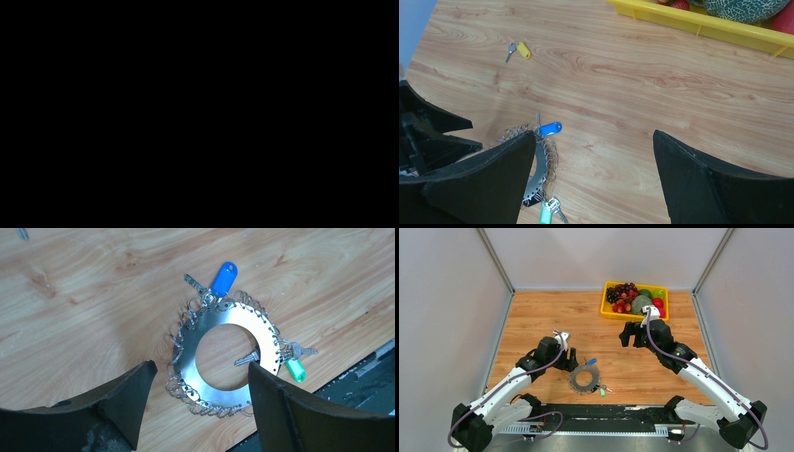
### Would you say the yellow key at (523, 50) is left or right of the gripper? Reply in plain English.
My answer: left.

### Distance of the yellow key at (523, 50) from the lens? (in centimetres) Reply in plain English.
The depth is 46.5 cm.

